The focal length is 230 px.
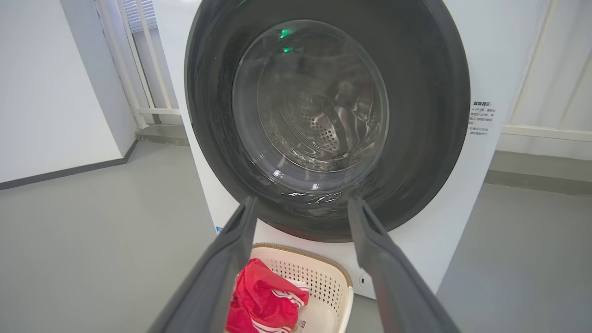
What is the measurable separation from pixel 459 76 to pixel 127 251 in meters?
0.953

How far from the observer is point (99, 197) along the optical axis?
3.404ft

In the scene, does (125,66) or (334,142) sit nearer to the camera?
(334,142)

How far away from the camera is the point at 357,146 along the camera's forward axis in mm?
389

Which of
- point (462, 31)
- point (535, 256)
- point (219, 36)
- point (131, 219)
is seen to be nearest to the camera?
point (462, 31)

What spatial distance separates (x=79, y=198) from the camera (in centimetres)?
104.1

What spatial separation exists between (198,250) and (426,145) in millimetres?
700

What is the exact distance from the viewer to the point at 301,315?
1.685 ft

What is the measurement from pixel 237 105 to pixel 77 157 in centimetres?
135.3

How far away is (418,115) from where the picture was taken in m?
0.291

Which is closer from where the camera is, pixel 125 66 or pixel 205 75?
pixel 205 75

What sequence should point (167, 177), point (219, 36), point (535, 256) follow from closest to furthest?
1. point (219, 36)
2. point (535, 256)
3. point (167, 177)

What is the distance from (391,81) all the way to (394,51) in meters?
0.037

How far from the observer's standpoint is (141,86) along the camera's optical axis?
1.346 meters

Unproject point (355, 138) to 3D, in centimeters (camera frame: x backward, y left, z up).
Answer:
(-38.8, -10.5, 4.6)

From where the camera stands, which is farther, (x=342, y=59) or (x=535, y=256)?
(x=535, y=256)

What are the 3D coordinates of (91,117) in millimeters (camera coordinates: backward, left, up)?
(-1167, 1076, 254)

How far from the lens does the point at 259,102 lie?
42.9cm

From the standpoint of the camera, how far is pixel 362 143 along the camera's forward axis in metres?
0.382

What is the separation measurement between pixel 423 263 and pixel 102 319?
2.473ft

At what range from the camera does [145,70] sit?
128.8 centimetres

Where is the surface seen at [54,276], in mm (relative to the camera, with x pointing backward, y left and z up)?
(-638, 723, -336)

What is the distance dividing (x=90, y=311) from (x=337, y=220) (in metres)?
0.671
